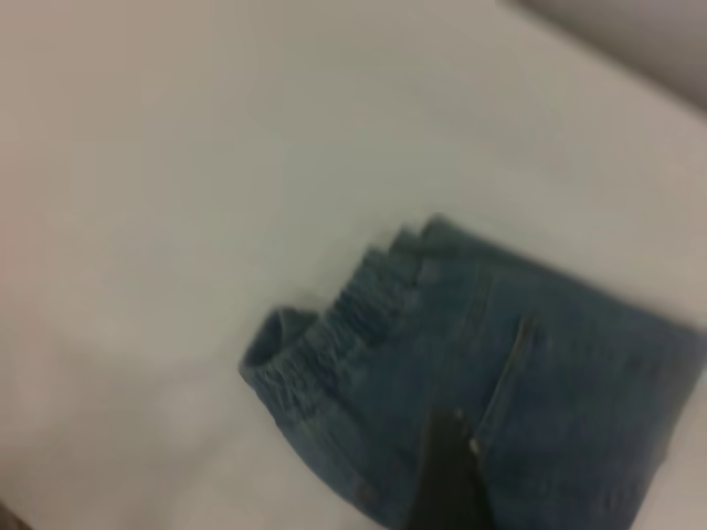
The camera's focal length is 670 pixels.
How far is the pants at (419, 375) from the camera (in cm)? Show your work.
Physical span ~ 30.9 cm
Edges: (273, 312), (653, 477)
Span in the image = sqrt((653 - 273)**2 + (477 - 312)**2) = 414 px
Distance = focal length * physical span / span in the image = 670 * 30.9 / 414 = 50.0 cm
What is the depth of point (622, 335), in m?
0.521
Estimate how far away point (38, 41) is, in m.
0.612
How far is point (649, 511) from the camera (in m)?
0.492
